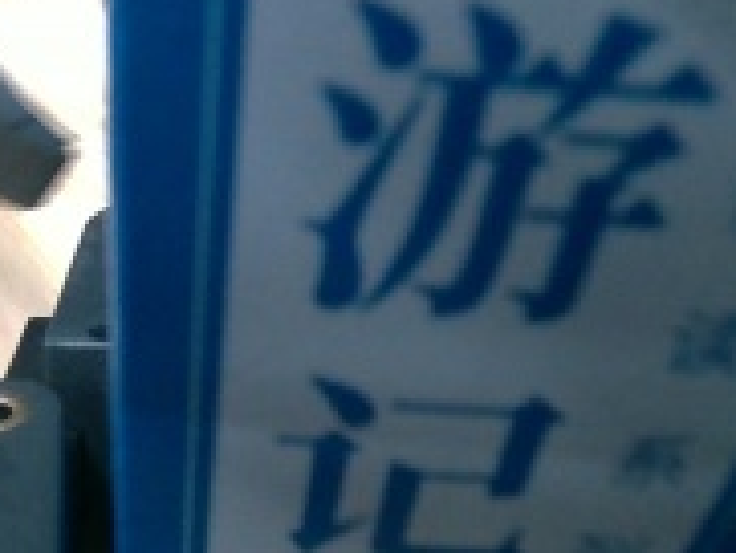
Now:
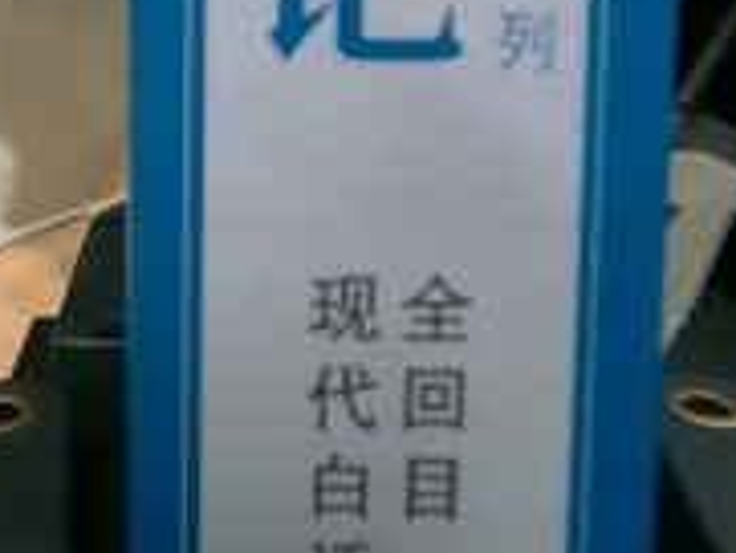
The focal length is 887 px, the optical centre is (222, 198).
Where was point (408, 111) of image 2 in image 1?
moved
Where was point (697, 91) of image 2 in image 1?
out of view
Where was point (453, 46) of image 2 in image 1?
moved
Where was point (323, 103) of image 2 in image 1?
moved
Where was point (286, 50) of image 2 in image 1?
moved
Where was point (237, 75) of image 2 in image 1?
moved
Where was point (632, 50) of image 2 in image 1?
on the gripper
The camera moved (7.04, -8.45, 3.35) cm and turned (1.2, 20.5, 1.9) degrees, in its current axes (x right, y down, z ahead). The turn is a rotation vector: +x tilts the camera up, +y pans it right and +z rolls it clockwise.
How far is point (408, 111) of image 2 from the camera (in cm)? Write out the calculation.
Match in image 1: it moved, so can't triangulate
Depth ≈ 5.8 cm
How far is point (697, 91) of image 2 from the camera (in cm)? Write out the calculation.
Match in image 1: out of view, so can't triangulate
Depth ≈ 172.3 cm
